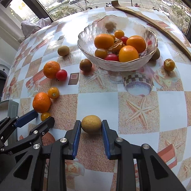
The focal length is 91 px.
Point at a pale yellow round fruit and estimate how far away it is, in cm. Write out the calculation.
Position in the image: (91, 124)
Opposite edges: (81, 124), (101, 124)
Span in the image = 101 - 81 = 20 px
Real span ~ 2.6 cm
Distance from the camera = focal length * real span / span in the image = 91 * 2.6 / 20 = 11.8 cm
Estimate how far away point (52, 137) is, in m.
0.146
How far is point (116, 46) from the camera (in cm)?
12.2
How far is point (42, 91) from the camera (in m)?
0.181
